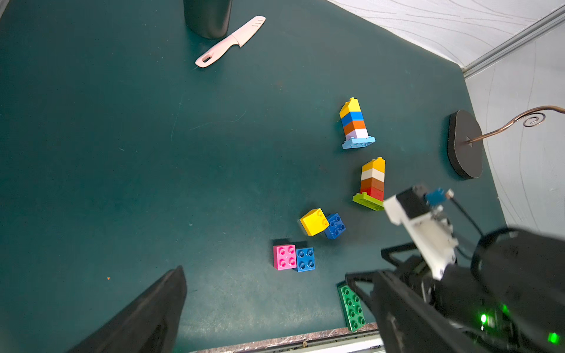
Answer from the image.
### Camera distance of the spot at <387, 243>?
399 mm, roughly.

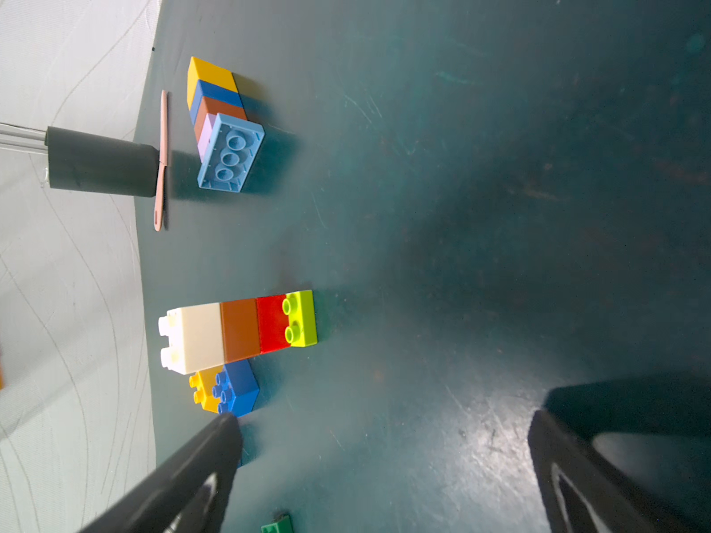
### Camera distance of the spot at <349, 89>?
163 mm, roughly.

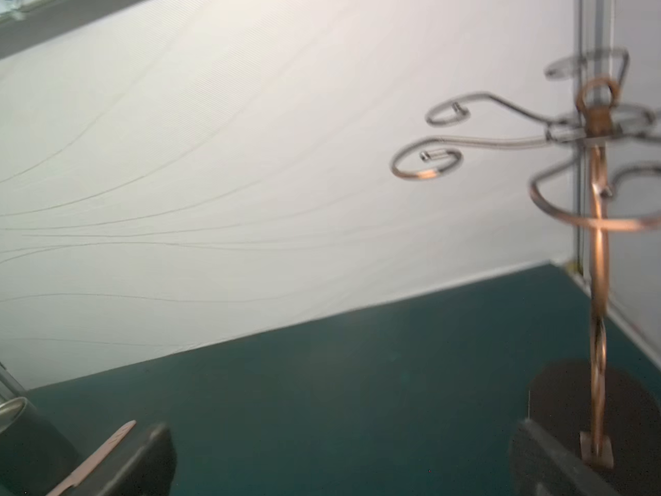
### Camera distance of the spot at <428, 257>?
600 mm, roughly.

